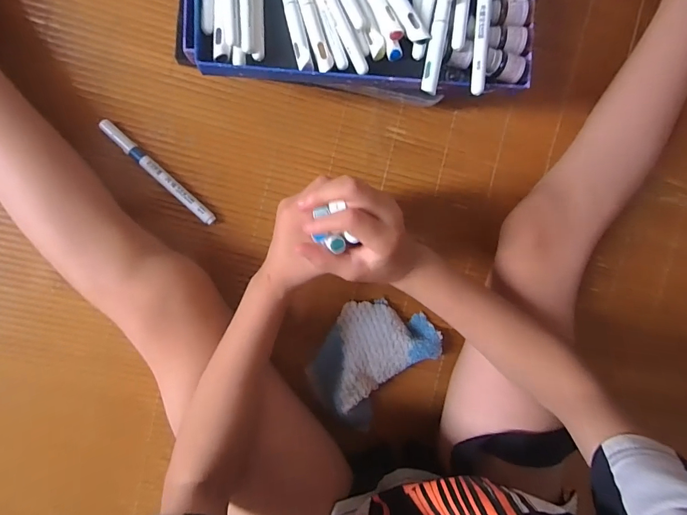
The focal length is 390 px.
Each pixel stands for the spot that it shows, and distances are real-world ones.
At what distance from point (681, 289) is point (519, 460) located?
293mm

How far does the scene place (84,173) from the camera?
348mm

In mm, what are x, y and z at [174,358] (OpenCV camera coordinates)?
(-143, 86, 333)

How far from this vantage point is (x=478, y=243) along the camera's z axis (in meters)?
0.443

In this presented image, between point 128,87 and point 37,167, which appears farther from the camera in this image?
point 128,87

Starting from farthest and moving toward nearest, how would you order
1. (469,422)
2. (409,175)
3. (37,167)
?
(409,175), (469,422), (37,167)

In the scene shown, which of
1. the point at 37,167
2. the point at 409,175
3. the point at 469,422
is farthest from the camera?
the point at 409,175

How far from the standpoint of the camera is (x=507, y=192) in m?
0.442

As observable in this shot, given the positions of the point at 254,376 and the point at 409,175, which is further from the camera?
the point at 409,175

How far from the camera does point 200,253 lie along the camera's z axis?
1.342 ft

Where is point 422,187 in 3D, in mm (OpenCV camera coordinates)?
(86, -77, 432)

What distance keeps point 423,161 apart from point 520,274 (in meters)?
0.159

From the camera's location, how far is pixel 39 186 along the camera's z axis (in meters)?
0.319

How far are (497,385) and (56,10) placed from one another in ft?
1.819

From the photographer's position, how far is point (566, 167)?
0.370 meters

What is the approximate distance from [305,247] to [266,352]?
11.0 cm

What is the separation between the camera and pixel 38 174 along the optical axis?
1.052 ft

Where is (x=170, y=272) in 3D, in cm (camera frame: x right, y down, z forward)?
(-14.9, 1.3, 33.8)

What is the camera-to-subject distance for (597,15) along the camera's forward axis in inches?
17.18

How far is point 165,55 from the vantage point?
0.398 metres

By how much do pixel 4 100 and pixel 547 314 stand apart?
501 millimetres

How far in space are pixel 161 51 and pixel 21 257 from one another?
0.254 m
